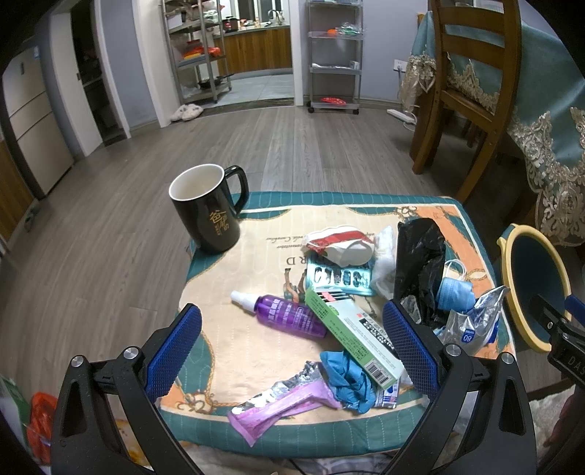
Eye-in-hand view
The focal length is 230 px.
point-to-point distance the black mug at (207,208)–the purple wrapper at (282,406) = 23.8 cm
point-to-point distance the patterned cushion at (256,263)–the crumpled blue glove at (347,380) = 20.2 cm
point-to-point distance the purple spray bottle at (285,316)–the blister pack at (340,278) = 9.5 cm
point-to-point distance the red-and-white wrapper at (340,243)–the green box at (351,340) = 12.2 cm
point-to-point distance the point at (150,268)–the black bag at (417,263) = 70.4 cm
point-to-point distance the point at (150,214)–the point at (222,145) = 53.7 cm
